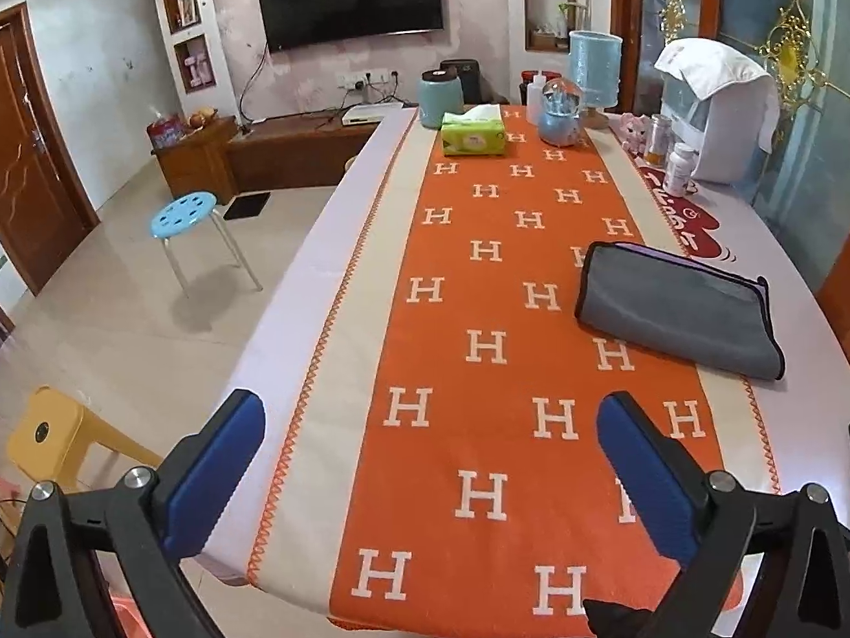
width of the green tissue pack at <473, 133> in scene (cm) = 13.2
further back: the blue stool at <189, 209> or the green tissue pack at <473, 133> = blue stool
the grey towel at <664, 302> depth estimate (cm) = 45.6
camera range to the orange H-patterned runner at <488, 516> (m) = 0.304
